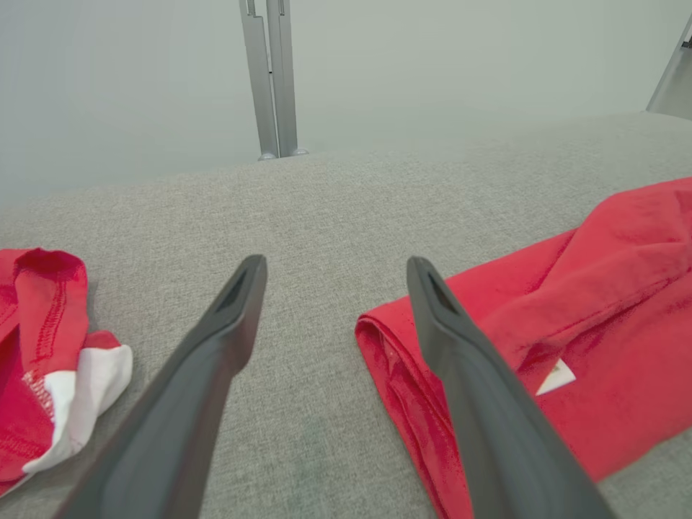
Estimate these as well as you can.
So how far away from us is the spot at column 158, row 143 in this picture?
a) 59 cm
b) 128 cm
a
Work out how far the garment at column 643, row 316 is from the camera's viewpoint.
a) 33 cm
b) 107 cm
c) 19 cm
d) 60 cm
c
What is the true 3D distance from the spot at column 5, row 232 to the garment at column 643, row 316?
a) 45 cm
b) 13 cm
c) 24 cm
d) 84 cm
a
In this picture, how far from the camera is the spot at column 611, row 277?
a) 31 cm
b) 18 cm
b
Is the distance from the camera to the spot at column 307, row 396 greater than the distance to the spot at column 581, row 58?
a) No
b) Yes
a
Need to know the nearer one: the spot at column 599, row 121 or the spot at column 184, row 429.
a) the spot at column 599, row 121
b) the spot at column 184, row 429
b
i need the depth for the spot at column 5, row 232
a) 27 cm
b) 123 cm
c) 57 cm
a
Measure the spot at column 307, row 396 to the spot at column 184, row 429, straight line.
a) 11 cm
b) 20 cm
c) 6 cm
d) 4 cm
a
